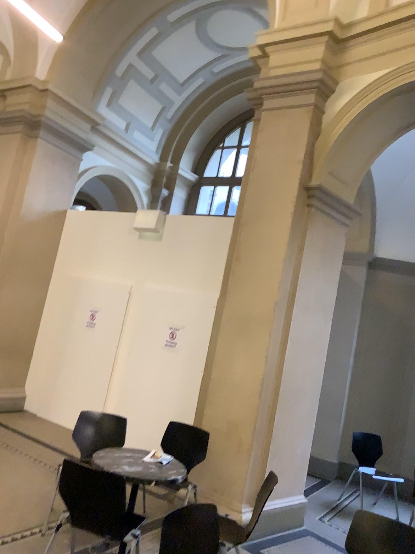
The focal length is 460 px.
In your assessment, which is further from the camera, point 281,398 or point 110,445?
point 281,398

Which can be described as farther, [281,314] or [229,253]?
[229,253]

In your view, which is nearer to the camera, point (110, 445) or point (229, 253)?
point (110, 445)

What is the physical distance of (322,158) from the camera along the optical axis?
4352mm

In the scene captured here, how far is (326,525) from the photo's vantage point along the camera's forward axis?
4512 mm

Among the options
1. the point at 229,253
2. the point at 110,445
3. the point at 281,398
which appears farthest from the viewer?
the point at 229,253

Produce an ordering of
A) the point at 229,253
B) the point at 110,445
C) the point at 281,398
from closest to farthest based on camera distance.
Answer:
the point at 110,445 → the point at 281,398 → the point at 229,253

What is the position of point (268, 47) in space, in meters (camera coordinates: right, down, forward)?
(0.61, -2.34, 4.75)

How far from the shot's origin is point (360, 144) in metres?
4.48

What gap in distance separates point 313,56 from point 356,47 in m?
0.40

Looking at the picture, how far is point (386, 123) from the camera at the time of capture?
14.3ft

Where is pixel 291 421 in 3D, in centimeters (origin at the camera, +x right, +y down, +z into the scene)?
(79, 139, 438)

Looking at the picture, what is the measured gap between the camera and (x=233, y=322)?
4379 millimetres

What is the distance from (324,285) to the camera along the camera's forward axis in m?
4.55

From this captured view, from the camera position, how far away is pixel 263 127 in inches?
183

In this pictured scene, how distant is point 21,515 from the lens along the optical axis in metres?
3.58

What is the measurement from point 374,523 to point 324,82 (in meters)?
3.71

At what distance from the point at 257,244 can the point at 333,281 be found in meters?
0.90

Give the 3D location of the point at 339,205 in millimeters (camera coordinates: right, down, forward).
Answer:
(1339, -714, 4719)

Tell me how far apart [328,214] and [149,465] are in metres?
2.92

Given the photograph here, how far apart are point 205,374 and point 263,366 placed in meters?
0.69

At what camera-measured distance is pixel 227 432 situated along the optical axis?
416cm

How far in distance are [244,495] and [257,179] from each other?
2.92 m
